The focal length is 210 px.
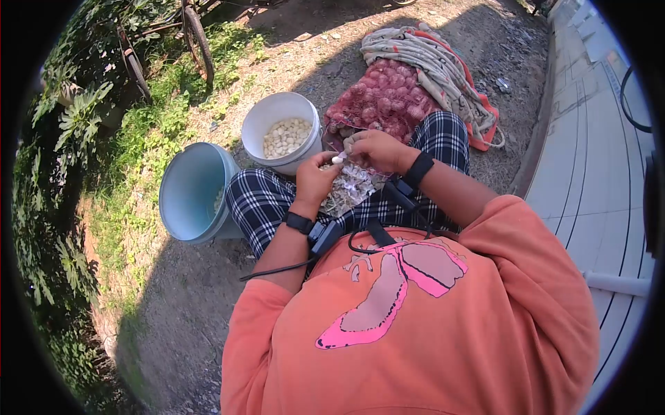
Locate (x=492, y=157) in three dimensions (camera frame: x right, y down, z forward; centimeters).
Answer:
(72.4, -22.1, 77.8)

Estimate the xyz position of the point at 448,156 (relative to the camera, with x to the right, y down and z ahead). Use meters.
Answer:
(0.228, -0.100, 0.387)

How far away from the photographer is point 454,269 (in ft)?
0.594

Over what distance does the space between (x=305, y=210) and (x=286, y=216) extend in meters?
0.034

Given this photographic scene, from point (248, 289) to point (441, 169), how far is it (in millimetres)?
351

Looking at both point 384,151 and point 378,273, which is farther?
point 384,151

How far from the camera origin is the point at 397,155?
1.097 feet

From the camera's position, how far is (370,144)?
342 millimetres

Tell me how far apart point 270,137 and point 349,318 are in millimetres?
757

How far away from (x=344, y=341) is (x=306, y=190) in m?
0.260

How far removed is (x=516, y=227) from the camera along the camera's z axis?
20.0cm

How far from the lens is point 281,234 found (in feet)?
1.116

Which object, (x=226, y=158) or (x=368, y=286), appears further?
(x=226, y=158)

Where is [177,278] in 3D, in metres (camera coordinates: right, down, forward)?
(-0.802, 0.370, 0.812)

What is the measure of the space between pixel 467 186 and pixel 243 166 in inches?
34.70

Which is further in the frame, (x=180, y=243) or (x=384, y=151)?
(x=180, y=243)

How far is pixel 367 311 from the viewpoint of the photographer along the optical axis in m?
0.207

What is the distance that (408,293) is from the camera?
0.635 ft

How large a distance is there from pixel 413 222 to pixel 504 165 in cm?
73.8

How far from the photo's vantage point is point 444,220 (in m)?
0.377

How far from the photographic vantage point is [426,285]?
0.610 ft

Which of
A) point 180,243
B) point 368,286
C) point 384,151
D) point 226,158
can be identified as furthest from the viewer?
point 180,243

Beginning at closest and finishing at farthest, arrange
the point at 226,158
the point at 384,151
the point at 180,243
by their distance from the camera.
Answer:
1. the point at 384,151
2. the point at 226,158
3. the point at 180,243
